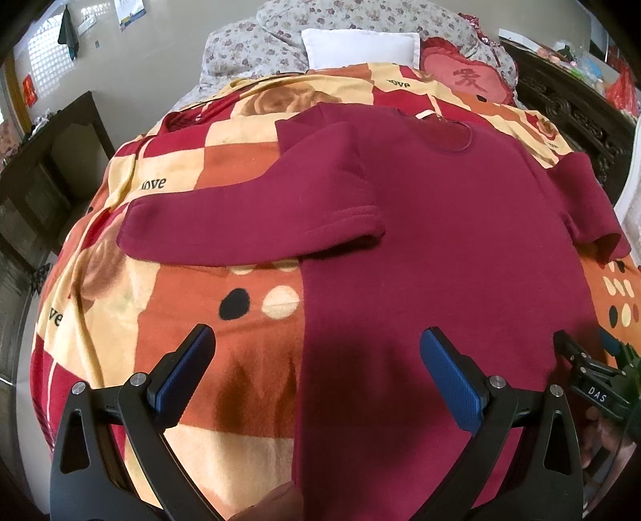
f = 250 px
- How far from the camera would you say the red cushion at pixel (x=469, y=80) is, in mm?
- 568 mm
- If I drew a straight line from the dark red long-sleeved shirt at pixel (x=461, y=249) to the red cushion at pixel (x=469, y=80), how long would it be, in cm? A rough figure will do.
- 83 cm
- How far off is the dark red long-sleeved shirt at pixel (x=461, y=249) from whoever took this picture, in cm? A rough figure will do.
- 20 cm
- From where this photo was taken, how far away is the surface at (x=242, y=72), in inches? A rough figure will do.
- 27 in
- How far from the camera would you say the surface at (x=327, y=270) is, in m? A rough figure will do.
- 0.20 m
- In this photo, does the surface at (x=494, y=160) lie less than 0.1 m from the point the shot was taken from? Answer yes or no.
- no
